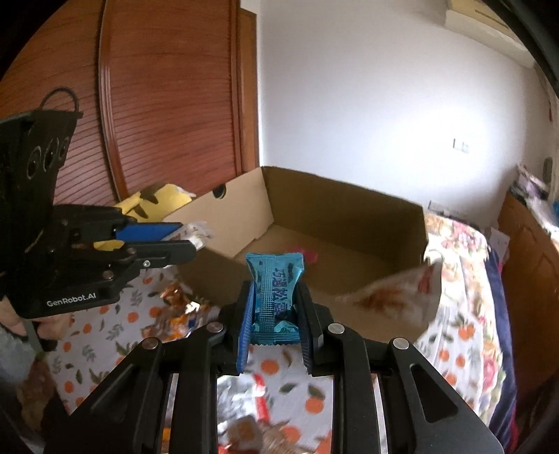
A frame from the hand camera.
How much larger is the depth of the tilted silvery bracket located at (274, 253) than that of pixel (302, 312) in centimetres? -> I don't see any tilted silvery bracket in this image.
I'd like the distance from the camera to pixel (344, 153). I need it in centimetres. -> Roughly 179.2 cm from the viewpoint.
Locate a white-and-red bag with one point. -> (394, 297)
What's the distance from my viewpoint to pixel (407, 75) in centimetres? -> Depth: 111.5 cm.
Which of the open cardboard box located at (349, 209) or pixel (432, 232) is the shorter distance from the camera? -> Closer: the open cardboard box located at (349, 209)
